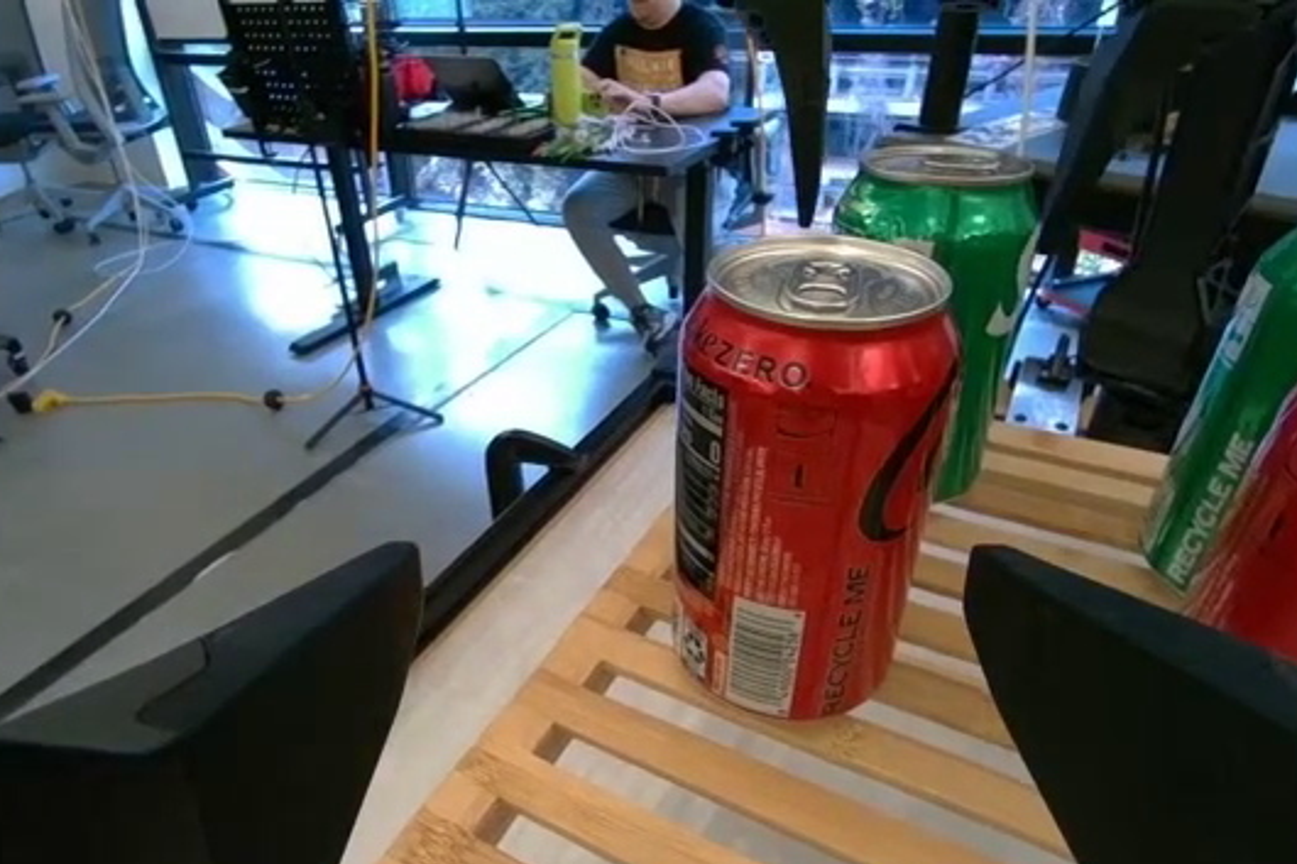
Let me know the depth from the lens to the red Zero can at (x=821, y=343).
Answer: About 6.8 inches.
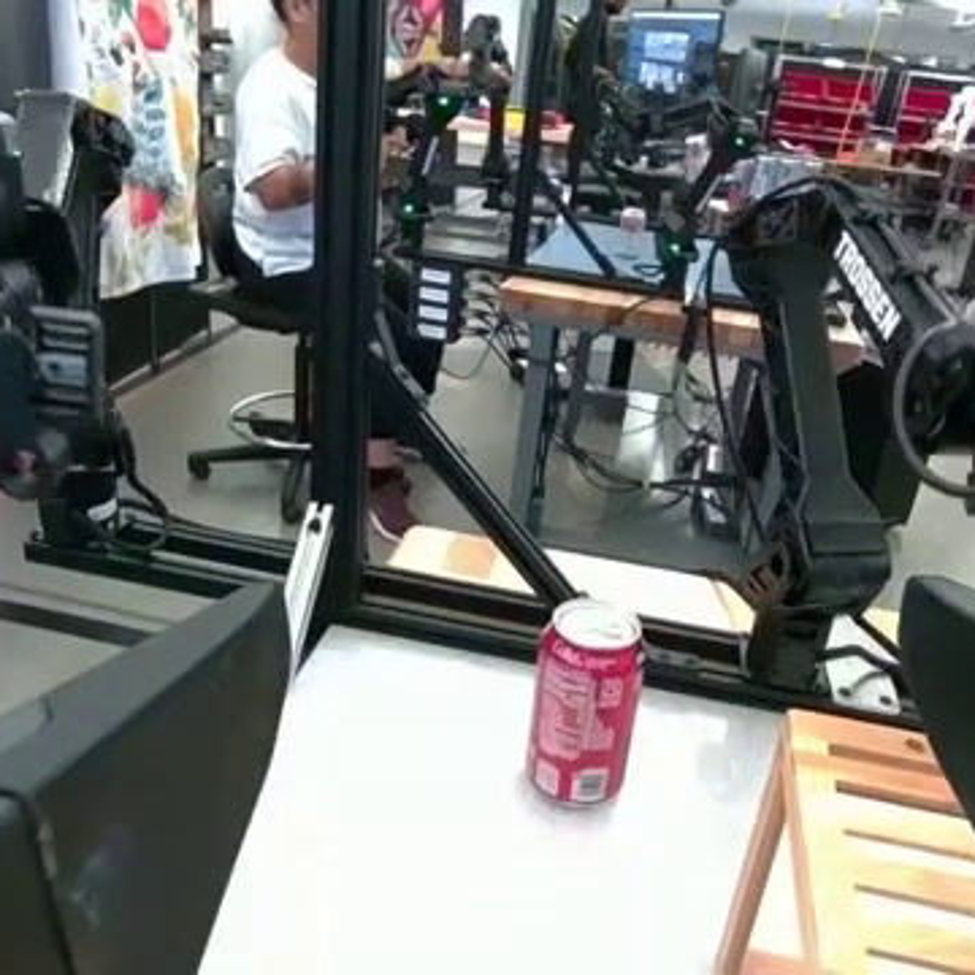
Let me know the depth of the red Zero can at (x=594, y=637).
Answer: About 20.6 inches.
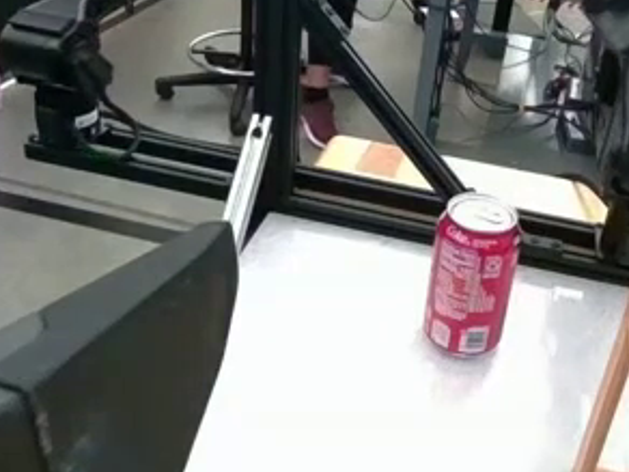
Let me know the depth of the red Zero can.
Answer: About 20.3 inches.
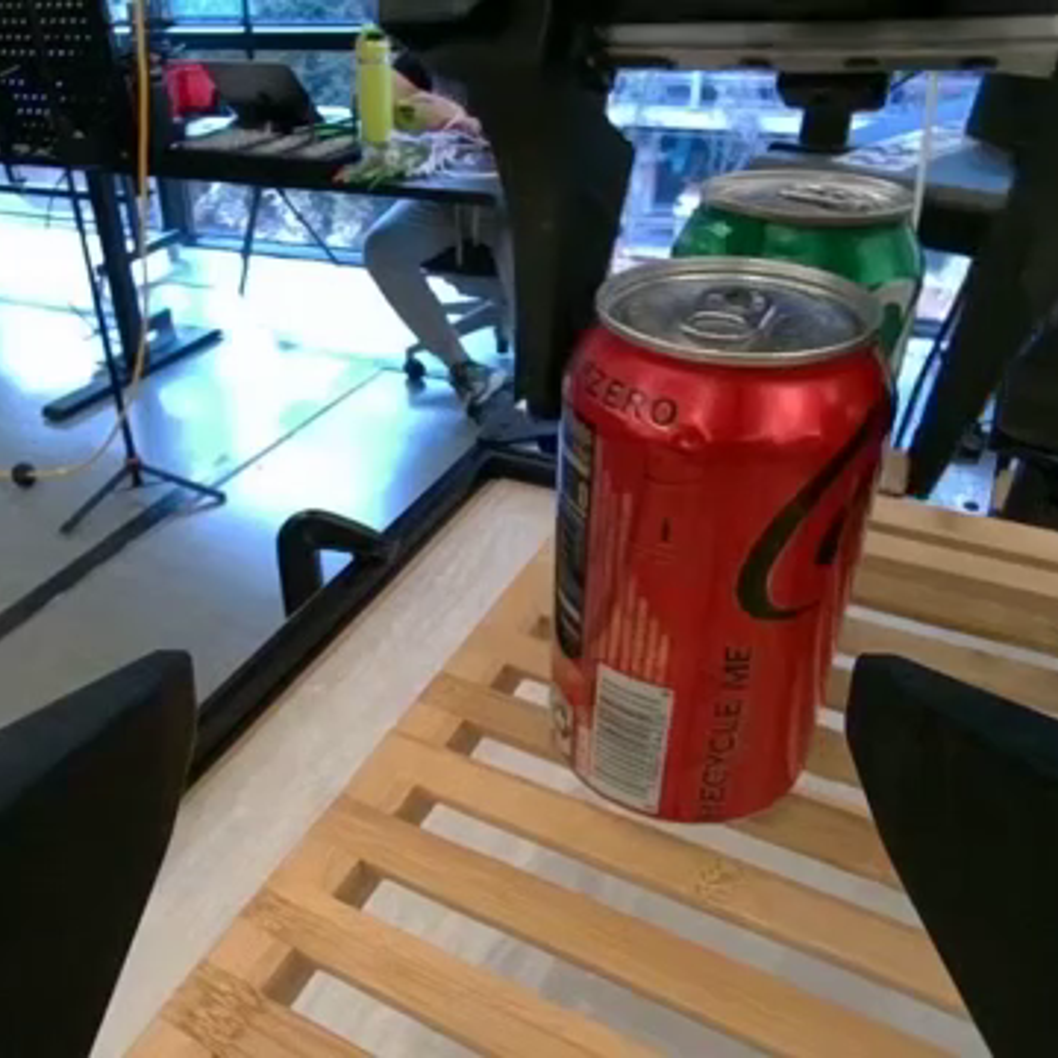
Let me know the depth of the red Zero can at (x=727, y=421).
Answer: About 6.7 inches.
